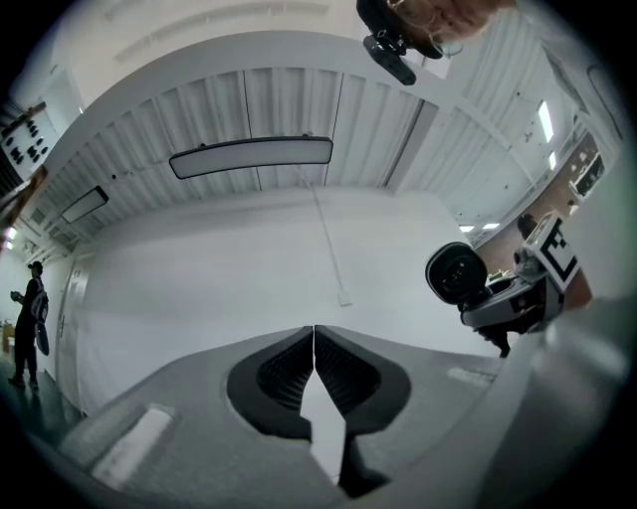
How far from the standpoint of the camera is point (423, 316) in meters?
0.93

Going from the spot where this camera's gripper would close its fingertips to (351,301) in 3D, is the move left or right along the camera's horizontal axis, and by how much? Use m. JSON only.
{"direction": "right", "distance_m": 0.231}

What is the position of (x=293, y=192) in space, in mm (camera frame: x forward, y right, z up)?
(1367, -227, 578)

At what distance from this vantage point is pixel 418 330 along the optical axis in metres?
0.90

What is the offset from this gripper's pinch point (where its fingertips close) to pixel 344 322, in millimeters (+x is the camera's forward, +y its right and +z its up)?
(825, 178, -413)

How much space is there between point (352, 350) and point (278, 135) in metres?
1.40

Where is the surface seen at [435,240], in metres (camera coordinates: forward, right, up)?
(1.181, 1.100, 0.117)

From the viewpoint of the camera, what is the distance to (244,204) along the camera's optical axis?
1319mm

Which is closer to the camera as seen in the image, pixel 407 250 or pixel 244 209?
pixel 407 250

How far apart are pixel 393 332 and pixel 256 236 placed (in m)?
1.27

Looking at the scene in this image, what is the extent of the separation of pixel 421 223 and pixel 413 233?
17.6 centimetres

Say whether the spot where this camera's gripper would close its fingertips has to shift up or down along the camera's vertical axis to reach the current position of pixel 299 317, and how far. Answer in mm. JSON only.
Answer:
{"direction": "down", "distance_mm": 380}

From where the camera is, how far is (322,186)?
140.0 cm

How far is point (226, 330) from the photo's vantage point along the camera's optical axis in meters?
0.90

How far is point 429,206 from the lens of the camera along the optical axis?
1.34 m

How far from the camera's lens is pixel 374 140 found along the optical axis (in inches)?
44.25

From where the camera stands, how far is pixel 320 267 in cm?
108.1

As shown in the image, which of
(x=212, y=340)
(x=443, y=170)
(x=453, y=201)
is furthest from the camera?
(x=453, y=201)

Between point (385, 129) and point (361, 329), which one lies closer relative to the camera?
point (361, 329)

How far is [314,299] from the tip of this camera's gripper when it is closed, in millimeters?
926

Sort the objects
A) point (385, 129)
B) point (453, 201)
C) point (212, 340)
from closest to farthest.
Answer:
point (212, 340) → point (385, 129) → point (453, 201)

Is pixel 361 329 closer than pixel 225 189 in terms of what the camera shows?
Yes

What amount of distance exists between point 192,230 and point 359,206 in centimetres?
162.5

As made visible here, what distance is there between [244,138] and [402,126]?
136.6cm

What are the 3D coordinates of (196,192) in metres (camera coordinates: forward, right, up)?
(1.300, -1.295, 0.652)

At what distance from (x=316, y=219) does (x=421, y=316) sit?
1.13 m

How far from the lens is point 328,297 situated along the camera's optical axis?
1.00 metres
